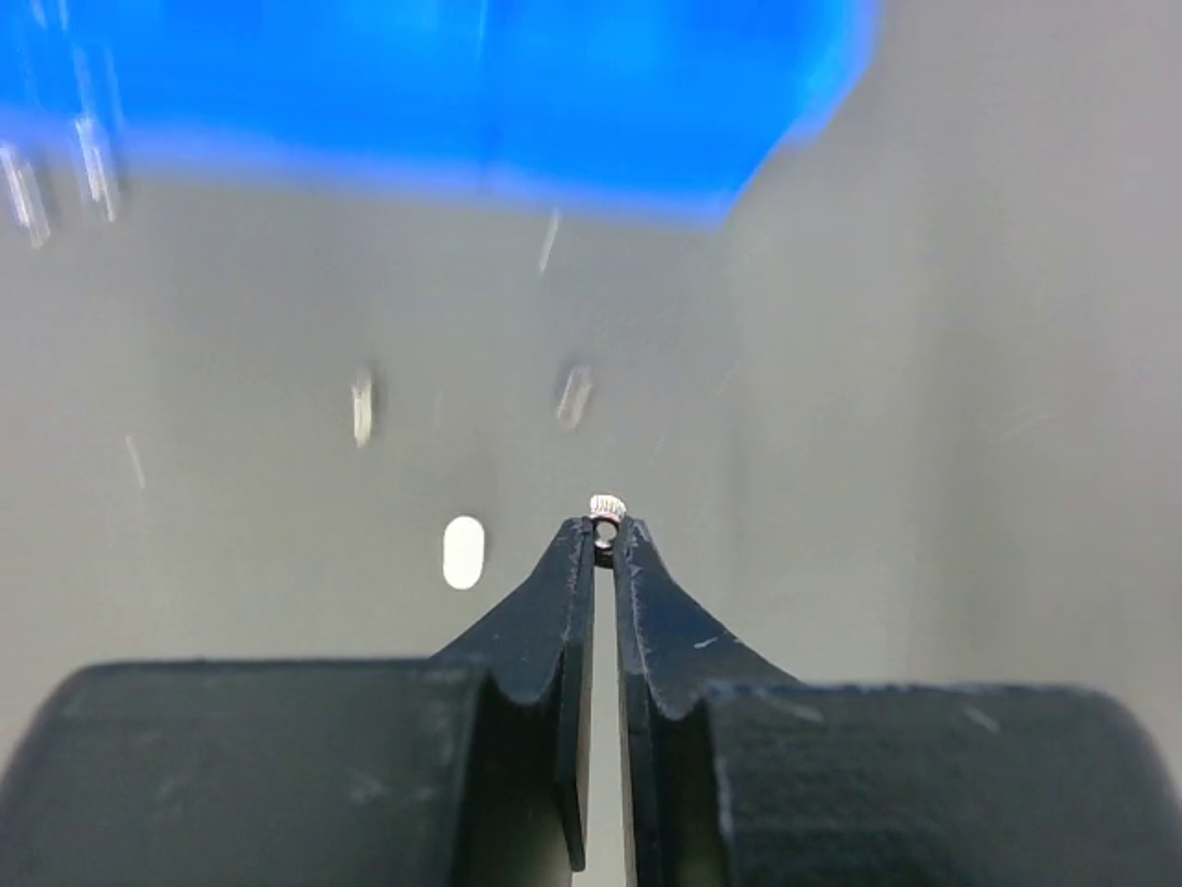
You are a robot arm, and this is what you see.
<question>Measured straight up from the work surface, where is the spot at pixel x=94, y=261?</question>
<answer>Roughly 0.000m.</answer>
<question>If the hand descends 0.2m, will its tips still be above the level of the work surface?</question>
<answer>No.</answer>
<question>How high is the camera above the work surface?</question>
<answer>Roughly 0.243m.</answer>
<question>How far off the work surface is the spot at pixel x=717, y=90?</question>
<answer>Roughly 0.069m.</answer>
